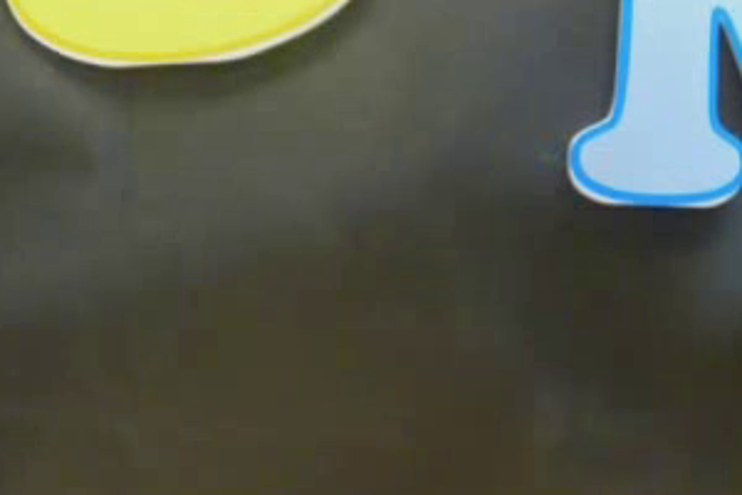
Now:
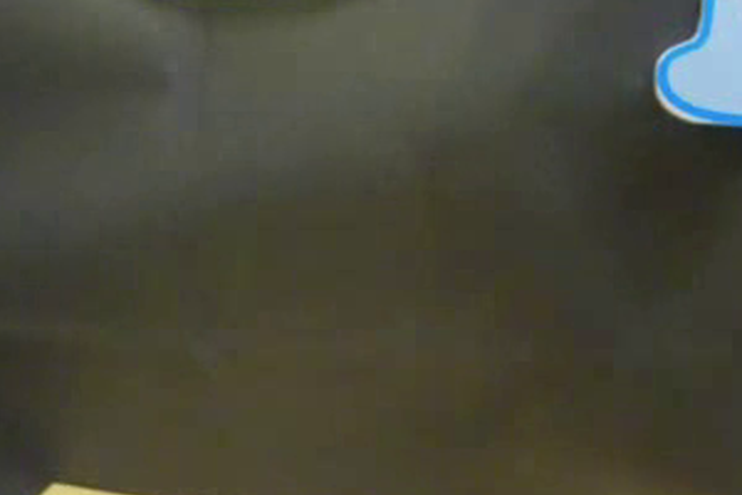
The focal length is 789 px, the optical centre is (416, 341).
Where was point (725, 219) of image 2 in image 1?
[639, 292]
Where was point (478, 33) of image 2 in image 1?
[397, 114]
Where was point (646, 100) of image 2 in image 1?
[560, 180]
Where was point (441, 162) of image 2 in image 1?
[360, 241]
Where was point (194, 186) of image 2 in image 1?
[119, 264]
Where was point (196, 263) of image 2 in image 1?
[122, 340]
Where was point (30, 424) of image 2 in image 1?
out of view
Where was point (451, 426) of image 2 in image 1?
out of view
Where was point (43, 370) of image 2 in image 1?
out of view
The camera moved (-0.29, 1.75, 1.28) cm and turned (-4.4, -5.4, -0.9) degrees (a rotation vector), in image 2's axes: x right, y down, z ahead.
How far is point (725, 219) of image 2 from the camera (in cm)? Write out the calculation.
In image 1: (639, 292)
Lens distortion: too large to triangulate
Estimated depth ≈ 49.4 cm
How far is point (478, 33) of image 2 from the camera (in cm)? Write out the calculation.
In image 1: (397, 114)
Lens distortion: too large to triangulate
Estimated depth ≈ 48.2 cm
